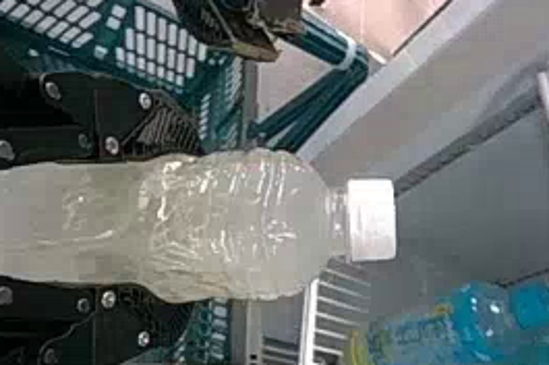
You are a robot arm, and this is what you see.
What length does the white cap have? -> 2.9 cm.
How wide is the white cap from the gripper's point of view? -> 1.7 cm.
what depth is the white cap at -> 16.3 cm.
